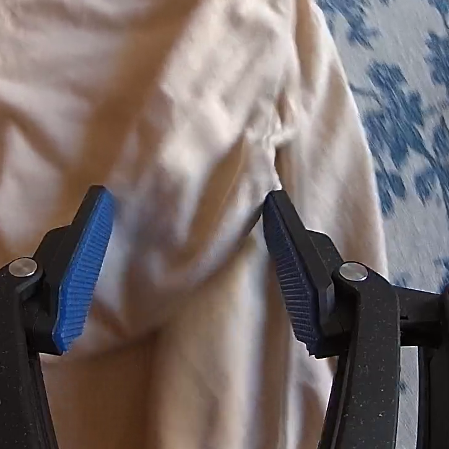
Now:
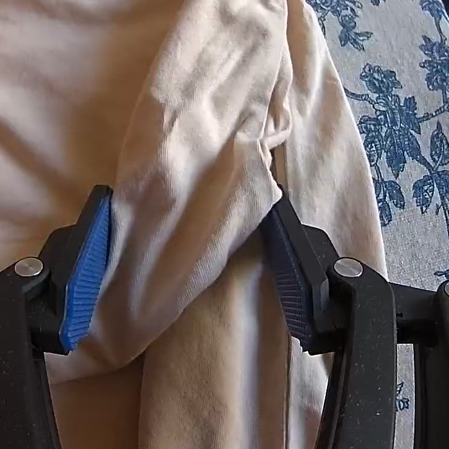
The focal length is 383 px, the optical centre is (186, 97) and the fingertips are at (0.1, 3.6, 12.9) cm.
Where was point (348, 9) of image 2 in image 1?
[357, 7]
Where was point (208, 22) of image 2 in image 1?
[218, 25]
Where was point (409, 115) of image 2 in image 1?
[412, 109]
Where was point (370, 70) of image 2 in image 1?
[376, 66]
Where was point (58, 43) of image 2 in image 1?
[83, 48]
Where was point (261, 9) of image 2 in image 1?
[268, 12]
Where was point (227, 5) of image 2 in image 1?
[236, 8]
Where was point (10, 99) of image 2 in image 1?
[40, 101]
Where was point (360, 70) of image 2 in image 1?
[366, 66]
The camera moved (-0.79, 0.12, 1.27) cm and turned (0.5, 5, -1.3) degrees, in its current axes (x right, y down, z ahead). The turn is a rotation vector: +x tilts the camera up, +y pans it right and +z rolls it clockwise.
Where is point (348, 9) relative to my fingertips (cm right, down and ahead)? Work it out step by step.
In image 1: (357, 7)
Lens distortion: large, but it mostly cancels out here
With the camera's turn undone = (357, 7) rotated by (-0.5, -5, 1.3) degrees = (320, 17)
Parallax in x = 320 - 348 = -28 px
Pixels from centre = 320 - 186 = 134 px
Depth = (focal length * move right - pixels from centre * move ahead) / parallax = (383 * (-0.79) - 134 * 1.27) / (-28) = (-302.57 - 170.18) / (-28) = -472.75 / (-28) = 16.9 cm
Right of the camera ~ 7.8 cm
Down from the camera ~ -4.2 cm
Offset = (right, down, depth) - fingertips = (7.8, -4.2, 16.9) - (0.1, 3.6, 12.9) = (7.7, -7.8, 4.0) cm
Between the fingers? no
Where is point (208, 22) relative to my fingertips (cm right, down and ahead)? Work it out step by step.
In image 1: (218, 25)
Lens distortion: small
With the camera's turn undone = (218, 25) rotated by (-0.5, -5, 1.3) degrees = (186, 29)
Parallax in x = 186 - 208 = -22 px
Pixels from centre = 186 - 186 = 0 px
Depth = (focal length * move right - pixels from centre * move ahead) / parallax = (383 * (-0.79) - 0 * 1.27) / (-22) = (-302.57 - 0) / (-22) = -302.57 / (-22) = 13.8 cm
Right of the camera = (x - centre x) * depth / focal length = (208 - 186) * 13.8 / 383 = 0.8 cm
Down from the camera = (y - centre y) * depth / focal length = (22 - 97) * 13.8 / 383 = -2.7 cm
Offset = (right, down, depth) - fingertips = (0.8, -2.7, 13.8) - (0.1, 3.6, 12.9) = (0.7, -6.3, 0.9) cm
Between the fingers? no
